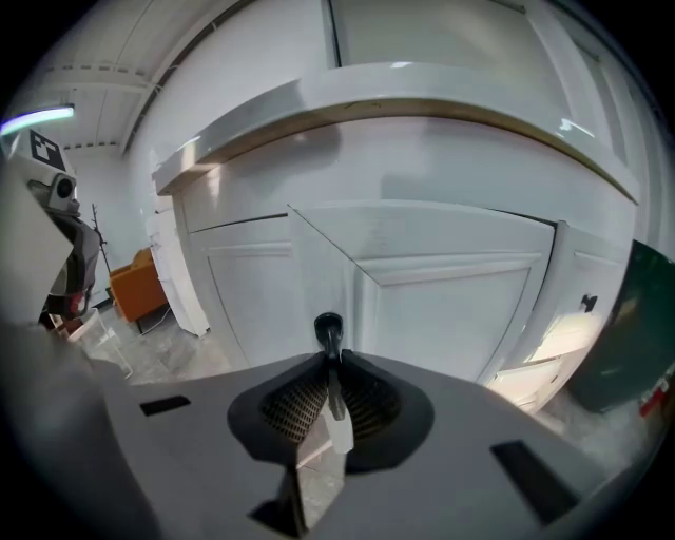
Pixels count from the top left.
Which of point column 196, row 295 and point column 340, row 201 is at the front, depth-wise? point column 340, row 201
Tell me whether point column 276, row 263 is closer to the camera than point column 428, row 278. nope
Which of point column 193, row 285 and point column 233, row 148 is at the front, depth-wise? point column 233, row 148
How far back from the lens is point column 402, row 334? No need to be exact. ~186 millimetres
